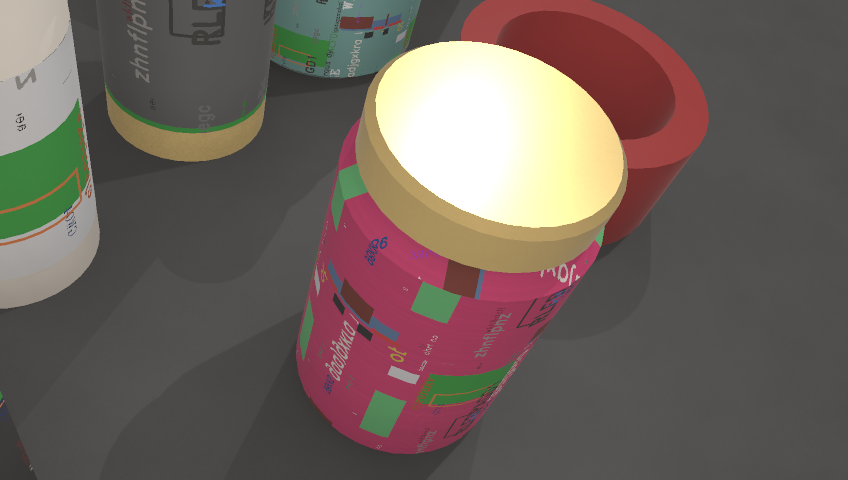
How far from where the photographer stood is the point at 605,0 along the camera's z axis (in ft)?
1.400

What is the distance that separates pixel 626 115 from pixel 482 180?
0.668 ft

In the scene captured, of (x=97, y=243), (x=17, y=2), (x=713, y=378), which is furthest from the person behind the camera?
(x=713, y=378)

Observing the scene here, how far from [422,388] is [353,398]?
25 millimetres

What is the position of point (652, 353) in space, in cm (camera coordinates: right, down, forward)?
(8.5, 4.2, 27.8)

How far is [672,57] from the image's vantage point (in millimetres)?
317

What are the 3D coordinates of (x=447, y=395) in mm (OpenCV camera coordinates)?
(6, 41, 194)

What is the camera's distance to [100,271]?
242 mm

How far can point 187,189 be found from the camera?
271 mm

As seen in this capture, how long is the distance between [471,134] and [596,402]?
0.137m

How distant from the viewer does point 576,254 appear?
0.161 metres

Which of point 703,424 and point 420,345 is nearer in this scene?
point 420,345

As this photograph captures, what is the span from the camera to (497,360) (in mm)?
184

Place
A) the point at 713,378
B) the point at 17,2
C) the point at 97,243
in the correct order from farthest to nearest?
the point at 713,378
the point at 97,243
the point at 17,2

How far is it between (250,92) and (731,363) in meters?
0.207

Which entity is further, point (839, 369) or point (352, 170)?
point (839, 369)

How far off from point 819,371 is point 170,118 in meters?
0.265

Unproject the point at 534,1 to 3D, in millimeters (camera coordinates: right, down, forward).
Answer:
(47, -102, 317)

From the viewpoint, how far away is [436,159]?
152 mm

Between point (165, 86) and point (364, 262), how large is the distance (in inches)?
4.93

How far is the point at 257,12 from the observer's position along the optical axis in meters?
0.243

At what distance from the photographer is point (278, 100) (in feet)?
1.019

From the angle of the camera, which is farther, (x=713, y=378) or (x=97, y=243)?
(x=713, y=378)
